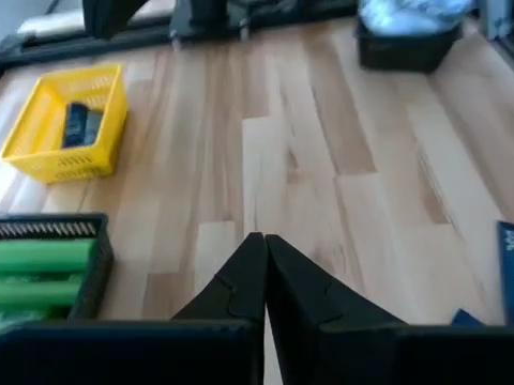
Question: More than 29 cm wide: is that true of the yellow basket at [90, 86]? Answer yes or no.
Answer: No.

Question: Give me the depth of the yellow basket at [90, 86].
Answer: 0.457 m.

